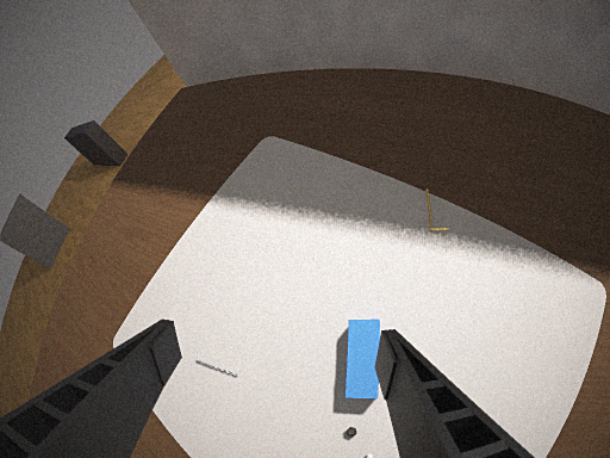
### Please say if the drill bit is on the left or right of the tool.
left

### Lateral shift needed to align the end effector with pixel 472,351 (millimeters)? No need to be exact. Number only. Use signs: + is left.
-172

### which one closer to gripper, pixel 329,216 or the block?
block

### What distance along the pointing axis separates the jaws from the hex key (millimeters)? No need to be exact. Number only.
228

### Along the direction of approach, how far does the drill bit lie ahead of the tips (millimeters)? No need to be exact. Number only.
171

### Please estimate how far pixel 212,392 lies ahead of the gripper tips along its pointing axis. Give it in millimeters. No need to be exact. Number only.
154

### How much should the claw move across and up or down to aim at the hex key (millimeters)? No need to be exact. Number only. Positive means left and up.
[-150, +1]

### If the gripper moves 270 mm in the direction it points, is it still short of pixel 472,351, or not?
No

